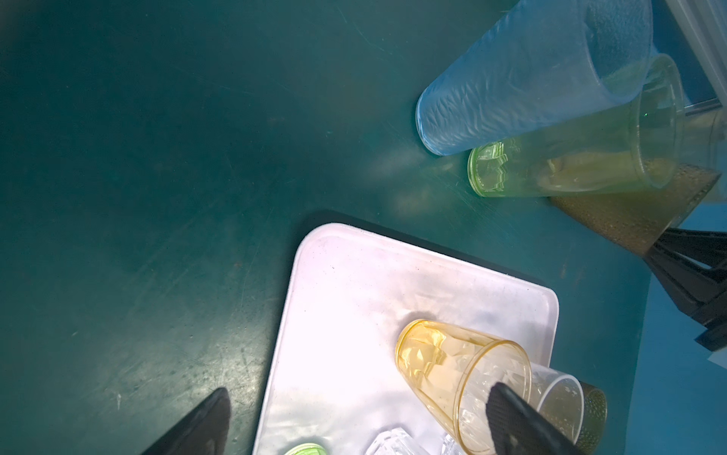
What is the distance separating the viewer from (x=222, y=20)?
0.177 m

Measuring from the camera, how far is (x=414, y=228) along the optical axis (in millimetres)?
259

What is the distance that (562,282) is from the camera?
38.6 centimetres

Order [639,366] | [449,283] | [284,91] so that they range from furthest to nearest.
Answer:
1. [639,366]
2. [449,283]
3. [284,91]

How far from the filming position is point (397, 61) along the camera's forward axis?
0.238m

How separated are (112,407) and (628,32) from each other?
386 millimetres

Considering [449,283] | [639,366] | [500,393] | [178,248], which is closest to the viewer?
[500,393]

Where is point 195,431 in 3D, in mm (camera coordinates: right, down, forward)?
(-46, 47, 71)

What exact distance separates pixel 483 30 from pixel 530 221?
222 millimetres

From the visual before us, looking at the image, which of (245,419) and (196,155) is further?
(245,419)

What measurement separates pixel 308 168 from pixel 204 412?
0.559 ft

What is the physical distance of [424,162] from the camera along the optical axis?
260 mm

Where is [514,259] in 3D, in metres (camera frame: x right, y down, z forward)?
(0.204, 0.011, 0.332)

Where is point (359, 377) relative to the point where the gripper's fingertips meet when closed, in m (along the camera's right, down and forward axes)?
(0.002, 0.060, 0.144)

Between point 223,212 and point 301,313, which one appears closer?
point 223,212

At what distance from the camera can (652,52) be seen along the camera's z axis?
15.3 centimetres

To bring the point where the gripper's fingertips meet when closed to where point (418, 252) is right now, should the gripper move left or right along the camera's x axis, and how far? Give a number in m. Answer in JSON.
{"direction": "right", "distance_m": 0.062}

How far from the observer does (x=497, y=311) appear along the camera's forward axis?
0.318 meters

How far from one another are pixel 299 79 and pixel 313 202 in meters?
0.091

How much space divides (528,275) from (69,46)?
1.535 ft

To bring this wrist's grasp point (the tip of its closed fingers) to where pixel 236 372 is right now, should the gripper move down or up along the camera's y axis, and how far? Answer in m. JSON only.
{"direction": "down", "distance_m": 0.036}

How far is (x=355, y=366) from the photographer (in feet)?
0.773

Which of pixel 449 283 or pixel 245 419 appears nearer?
pixel 245 419

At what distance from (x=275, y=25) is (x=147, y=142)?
12.2 centimetres

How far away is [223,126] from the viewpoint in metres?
0.181

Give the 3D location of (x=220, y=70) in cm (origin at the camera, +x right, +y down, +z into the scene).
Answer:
(-9.7, -11.8, 17.8)

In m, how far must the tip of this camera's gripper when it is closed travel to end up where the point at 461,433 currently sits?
0.130
